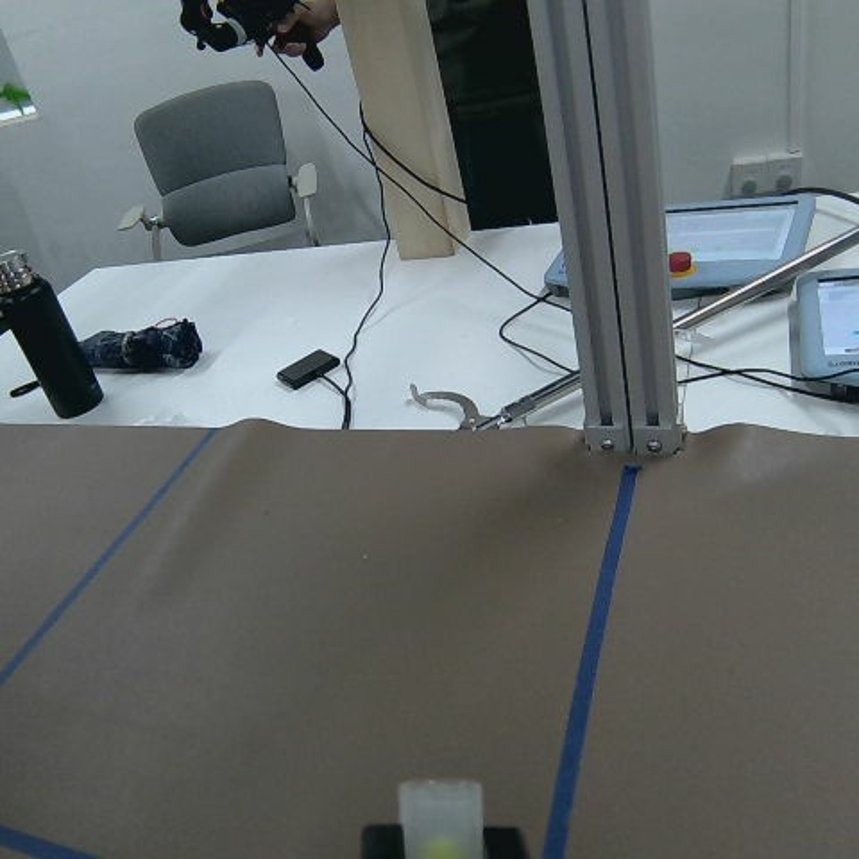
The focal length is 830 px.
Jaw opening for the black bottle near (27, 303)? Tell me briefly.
The breadth of the black bottle near (27, 303) is about 67 millimeters.
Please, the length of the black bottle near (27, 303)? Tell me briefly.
The object referred to as the black bottle near (27, 303) is roughly 231 millimeters long.
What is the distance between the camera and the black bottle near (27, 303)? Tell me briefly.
The black bottle near (27, 303) is at a depth of 1066 millimeters.
